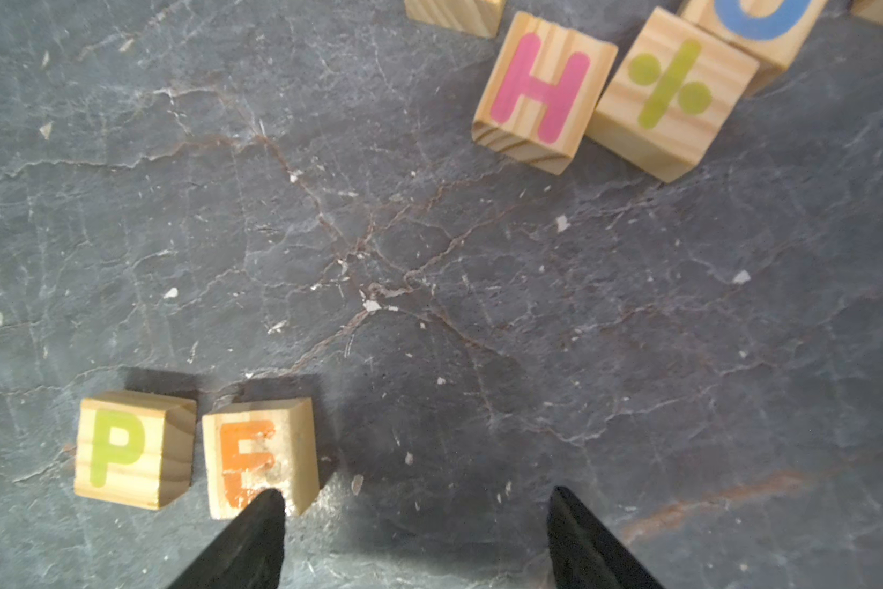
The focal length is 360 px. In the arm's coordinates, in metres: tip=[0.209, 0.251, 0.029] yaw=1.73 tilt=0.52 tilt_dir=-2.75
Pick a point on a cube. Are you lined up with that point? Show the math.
Cube: at (766, 28)
Where the gripper would land: (427, 483)
Error right in the picture ≈ 0.090 m
Error up in the picture ≈ 0.120 m
Picture right, in the arm's axes = (cos(yaw), sin(yaw)) = (cos(1.73), sin(1.73)) = (-0.159, 0.987)
Picture up, in the arm's axes = (-sin(yaw), cos(yaw)) = (-0.987, -0.159)
Move = error right × picture right + error up × picture up = 0.090 × (-0.159, 0.987) + 0.120 × (-0.987, -0.159) = (-0.133, 0.070) m
New position = tip + move = (0.209, 0.251) + (-0.133, 0.070) = (0.076, 0.321) m
Length of the move = √((-0.133)² + 0.070²) = 0.150 m
Lined up (within 0.02 m)? 0.150 ≥ 0.02, so no
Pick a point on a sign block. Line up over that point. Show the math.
Sign block: at (681, 79)
Where the gripper would land: (427, 483)
Error right in the picture ≈ 0.069 m
Error up in the picture ≈ 0.108 m
Picture right, in the arm's axes = (cos(yaw), sin(yaw)) = (cos(1.73), sin(1.73)) = (-0.159, 0.987)
Picture up, in the arm's axes = (-sin(yaw), cos(yaw)) = (-0.987, -0.159)
Move = error right × picture right + error up × picture up = 0.069 × (-0.159, 0.987) + 0.108 × (-0.987, -0.159) = (-0.118, 0.051) m
New position = tip + move = (0.209, 0.251) + (-0.118, 0.051) = (0.091, 0.302) m
Length of the move = √((-0.118)² + 0.051²) = 0.129 m
Already lined up (within 0.02 m)? 0.129 ≥ 0.02, so no
